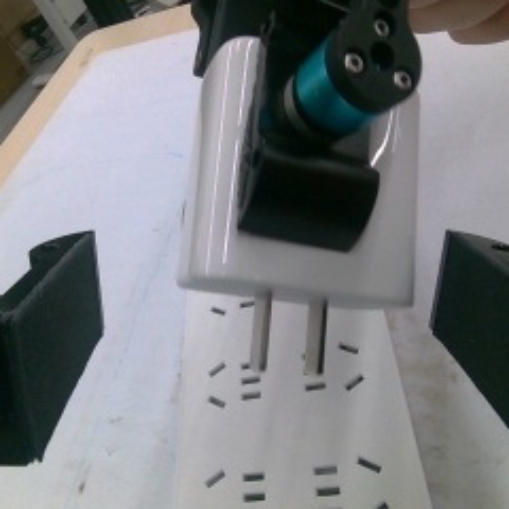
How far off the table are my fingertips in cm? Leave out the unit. 10.5
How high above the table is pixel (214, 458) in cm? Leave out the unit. 2.9
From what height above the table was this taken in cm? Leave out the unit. 19.5
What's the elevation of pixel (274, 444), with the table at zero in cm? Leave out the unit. 2.9
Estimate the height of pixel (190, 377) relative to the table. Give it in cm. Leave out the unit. 2.9
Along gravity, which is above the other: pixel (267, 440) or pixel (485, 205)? pixel (267, 440)
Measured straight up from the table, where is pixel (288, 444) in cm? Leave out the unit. 2.9
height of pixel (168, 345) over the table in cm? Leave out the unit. 0.0
